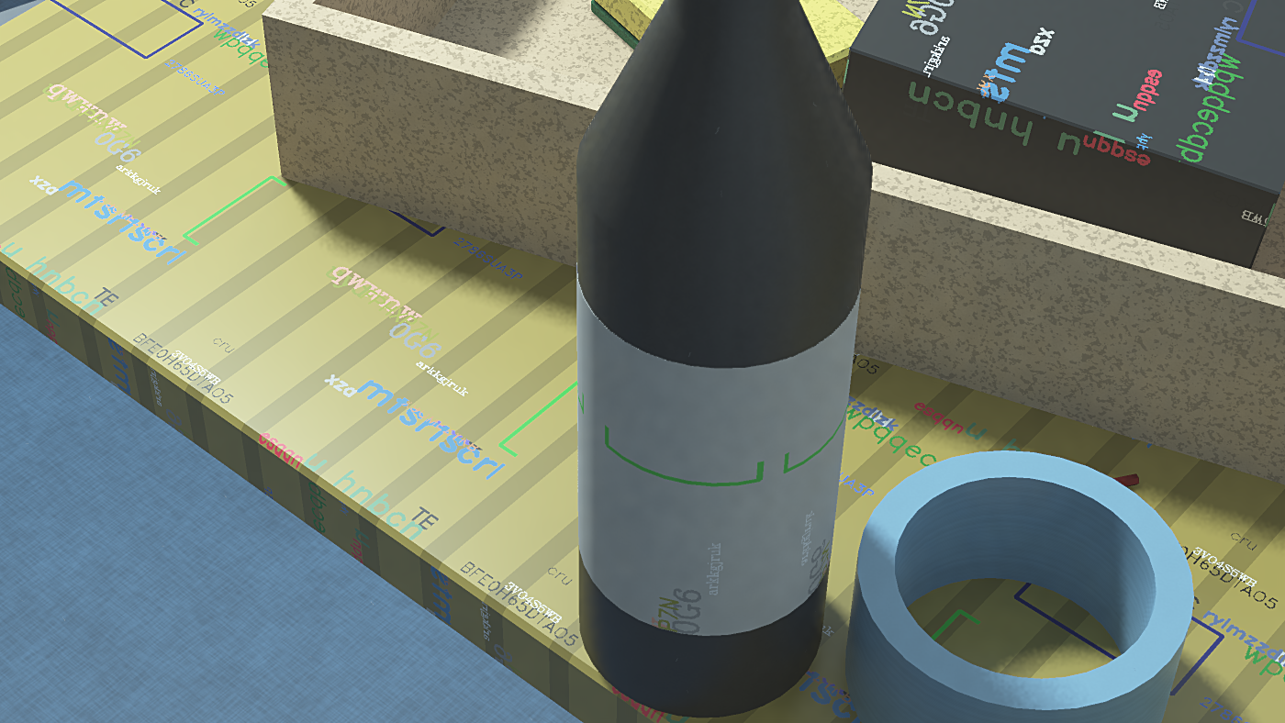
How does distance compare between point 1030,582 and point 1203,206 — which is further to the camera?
point 1203,206

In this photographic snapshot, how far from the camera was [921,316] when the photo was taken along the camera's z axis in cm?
80.0

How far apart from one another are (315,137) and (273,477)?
0.136m

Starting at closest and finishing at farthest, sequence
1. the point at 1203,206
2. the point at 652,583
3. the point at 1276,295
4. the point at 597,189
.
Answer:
the point at 597,189, the point at 652,583, the point at 1276,295, the point at 1203,206

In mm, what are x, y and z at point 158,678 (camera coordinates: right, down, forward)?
(-383, 251, 1881)

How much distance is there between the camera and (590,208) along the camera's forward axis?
598mm

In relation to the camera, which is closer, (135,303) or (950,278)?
(950,278)

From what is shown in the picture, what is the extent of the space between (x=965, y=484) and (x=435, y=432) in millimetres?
184

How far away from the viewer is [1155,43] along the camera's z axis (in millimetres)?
847

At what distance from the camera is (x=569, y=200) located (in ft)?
2.728

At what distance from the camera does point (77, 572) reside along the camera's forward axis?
1956 mm

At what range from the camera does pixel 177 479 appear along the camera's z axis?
2.029m

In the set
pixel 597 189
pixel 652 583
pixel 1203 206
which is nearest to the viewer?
pixel 597 189

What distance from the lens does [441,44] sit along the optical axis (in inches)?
32.33

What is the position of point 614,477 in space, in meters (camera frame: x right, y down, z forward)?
(-0.008, 0.032, 0.655)

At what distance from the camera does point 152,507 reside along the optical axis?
2.006 m

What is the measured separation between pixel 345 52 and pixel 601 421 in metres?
0.239

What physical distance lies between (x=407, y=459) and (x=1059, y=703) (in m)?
0.239

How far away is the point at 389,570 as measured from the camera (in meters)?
0.780

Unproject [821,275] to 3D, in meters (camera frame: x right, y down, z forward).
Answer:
(0.045, -0.022, 0.596)

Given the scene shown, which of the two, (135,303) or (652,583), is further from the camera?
(135,303)

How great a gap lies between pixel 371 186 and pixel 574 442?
0.462 feet

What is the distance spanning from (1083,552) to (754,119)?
228mm
